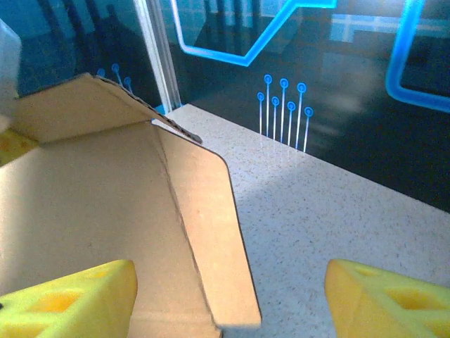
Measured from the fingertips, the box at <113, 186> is 4.8 in away.
